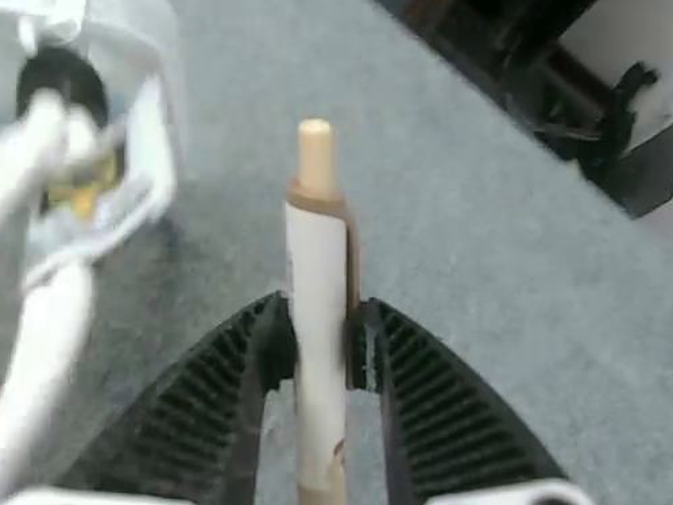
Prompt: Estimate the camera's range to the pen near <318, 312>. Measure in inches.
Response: 5.0 in

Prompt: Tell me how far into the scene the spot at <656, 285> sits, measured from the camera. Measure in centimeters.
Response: 50.7 cm

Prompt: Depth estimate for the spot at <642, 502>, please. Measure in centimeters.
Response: 41.8 cm

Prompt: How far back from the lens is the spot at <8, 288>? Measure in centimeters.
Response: 33.4 cm

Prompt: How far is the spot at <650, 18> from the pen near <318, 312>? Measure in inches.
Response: 66.6 in

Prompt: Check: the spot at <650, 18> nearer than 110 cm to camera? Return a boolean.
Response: false

